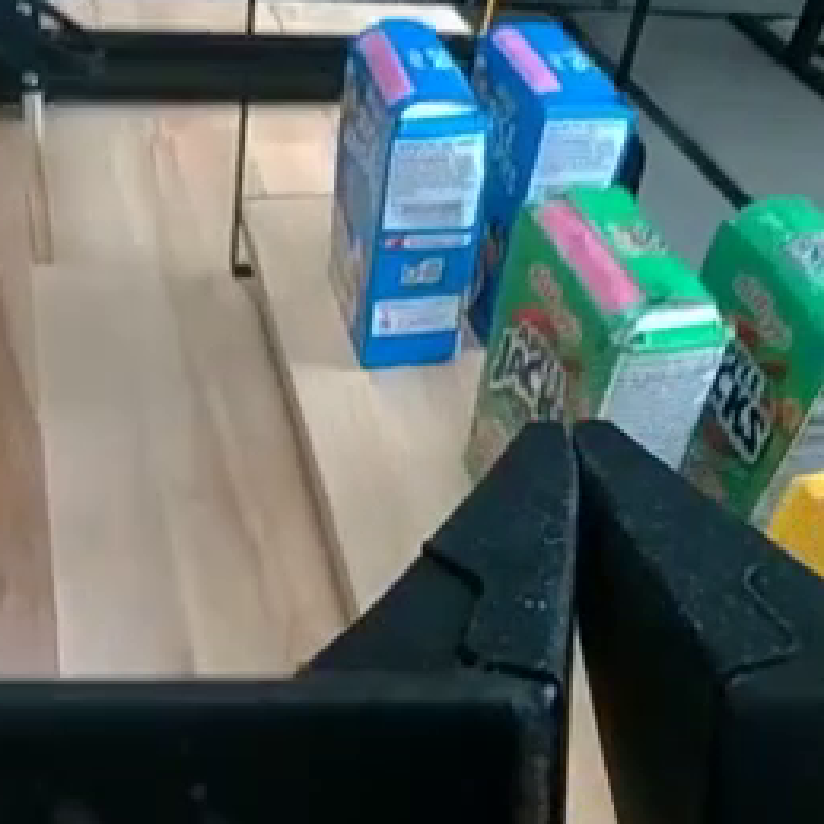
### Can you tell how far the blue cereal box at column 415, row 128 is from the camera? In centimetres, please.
approximately 37.1 cm

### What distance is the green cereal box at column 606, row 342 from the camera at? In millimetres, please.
approximately 294 mm

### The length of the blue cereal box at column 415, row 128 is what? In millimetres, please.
approximately 139 mm

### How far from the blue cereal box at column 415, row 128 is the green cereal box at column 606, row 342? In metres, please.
approximately 0.121 m

